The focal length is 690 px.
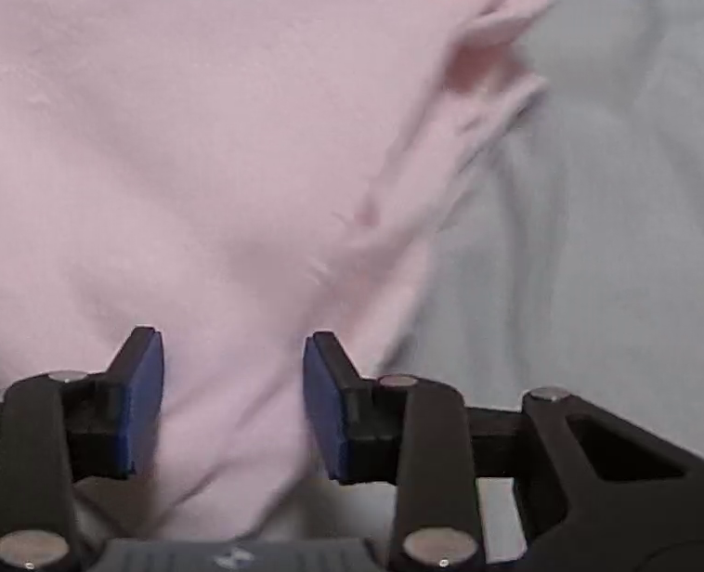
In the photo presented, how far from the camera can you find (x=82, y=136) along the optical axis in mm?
184

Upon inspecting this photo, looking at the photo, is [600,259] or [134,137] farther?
[600,259]

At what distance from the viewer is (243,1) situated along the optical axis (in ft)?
0.661

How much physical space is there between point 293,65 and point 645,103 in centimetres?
15.7

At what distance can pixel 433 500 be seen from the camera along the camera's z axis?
0.070 m

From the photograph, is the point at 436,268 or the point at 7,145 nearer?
the point at 7,145

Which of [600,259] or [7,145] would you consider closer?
[7,145]

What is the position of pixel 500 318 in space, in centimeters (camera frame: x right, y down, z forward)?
(4.9, 1.1, 22.5)

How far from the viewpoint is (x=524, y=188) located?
239 mm

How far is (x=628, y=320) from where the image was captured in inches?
9.08

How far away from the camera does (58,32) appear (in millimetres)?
198

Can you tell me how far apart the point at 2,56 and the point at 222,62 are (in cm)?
7.9

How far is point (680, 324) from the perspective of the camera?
232 mm

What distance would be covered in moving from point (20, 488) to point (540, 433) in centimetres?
6.1

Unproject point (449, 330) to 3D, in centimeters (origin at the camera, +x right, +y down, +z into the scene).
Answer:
(3.1, 1.4, 22.1)

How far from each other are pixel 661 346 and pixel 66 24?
0.753 feet

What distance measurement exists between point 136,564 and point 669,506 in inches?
2.08

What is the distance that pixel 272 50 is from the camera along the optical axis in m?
0.195

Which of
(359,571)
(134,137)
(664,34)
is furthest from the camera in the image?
(664,34)

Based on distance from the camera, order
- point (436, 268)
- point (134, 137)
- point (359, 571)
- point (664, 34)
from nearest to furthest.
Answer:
point (359, 571) < point (134, 137) < point (436, 268) < point (664, 34)

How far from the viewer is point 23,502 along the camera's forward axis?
62 mm

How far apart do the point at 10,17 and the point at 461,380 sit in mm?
192

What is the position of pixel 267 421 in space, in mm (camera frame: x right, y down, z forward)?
(-18, 30, 150)
